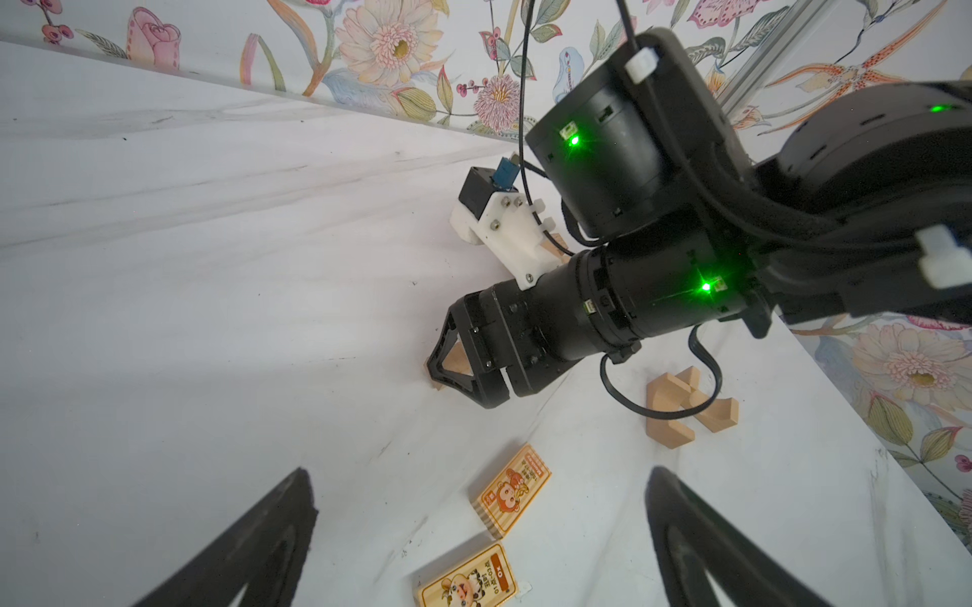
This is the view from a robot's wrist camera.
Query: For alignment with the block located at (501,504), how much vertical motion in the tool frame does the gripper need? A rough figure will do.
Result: 144 mm down
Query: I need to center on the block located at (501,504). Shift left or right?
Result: Right
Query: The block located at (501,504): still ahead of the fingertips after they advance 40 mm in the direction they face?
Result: Yes
